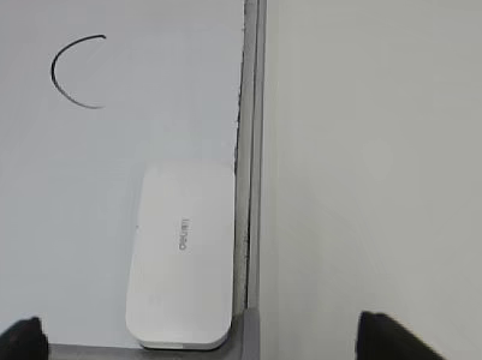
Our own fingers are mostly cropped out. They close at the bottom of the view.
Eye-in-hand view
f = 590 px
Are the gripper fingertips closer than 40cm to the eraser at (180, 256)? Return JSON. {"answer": true}
